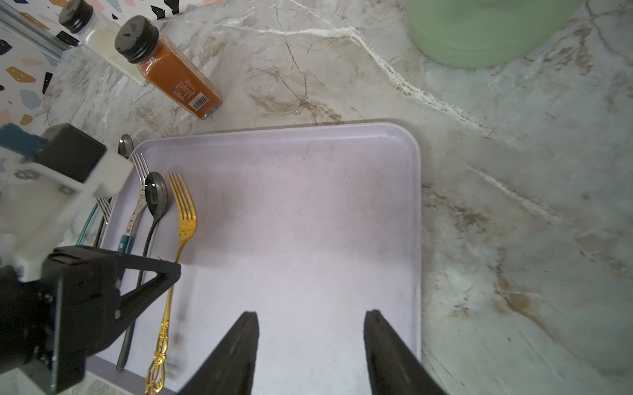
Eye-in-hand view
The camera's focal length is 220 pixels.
Query: Hey, how wide's the orange jar? Measure in cm.
Result: 4.6
Query: Which one is more in the foreground, the orange jar or the black metal spoon @ [155, 183]?
Result: orange jar
Query: Could you work out the distance between the gold fork @ [155, 379] and the black metal spoon @ [155, 183]? Measure in cm.
Result: 19.7
Query: Along the viewing direction, how far away is the gold fork? Measure in cm.
Result: 22.5
